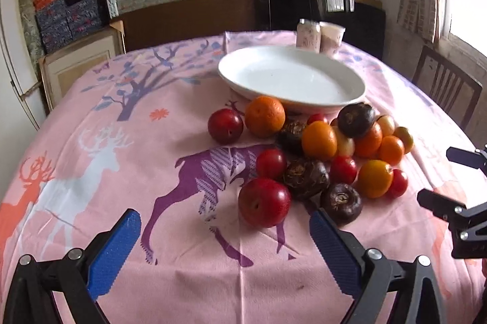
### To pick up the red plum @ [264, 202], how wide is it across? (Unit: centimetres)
Around 4.1 centimetres

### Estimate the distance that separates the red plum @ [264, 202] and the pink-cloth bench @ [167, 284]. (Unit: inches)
Around 3.9 inches

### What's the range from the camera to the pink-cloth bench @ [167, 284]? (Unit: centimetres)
Around 13.1 centimetres

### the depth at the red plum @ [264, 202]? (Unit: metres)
Around 0.146 metres

